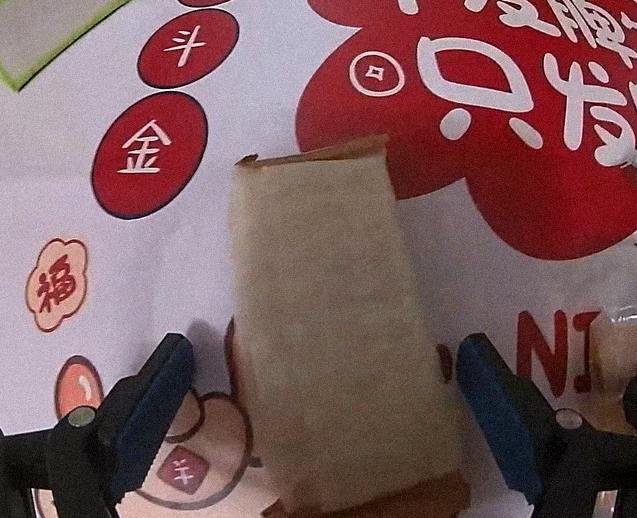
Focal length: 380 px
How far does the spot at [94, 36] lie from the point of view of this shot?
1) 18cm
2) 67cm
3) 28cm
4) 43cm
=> 1
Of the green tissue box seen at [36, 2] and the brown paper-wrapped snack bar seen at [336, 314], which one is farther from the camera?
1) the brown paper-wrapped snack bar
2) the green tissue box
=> 2
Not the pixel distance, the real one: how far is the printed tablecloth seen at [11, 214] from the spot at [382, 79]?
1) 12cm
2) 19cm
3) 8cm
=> 2
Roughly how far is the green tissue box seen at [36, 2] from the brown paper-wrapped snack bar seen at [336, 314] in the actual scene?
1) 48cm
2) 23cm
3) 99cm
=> 2
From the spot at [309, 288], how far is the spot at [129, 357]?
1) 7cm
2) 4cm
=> 1
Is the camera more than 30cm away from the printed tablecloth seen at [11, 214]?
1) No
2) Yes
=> 1
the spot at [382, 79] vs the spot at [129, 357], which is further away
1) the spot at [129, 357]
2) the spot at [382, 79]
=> 2
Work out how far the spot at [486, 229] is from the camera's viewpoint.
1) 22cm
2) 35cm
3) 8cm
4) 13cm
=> 4
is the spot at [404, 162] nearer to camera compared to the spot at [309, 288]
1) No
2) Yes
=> 1
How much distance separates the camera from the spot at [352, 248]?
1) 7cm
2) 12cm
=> 2
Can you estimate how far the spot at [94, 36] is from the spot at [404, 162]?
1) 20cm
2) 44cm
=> 1
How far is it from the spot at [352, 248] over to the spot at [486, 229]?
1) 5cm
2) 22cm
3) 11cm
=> 1
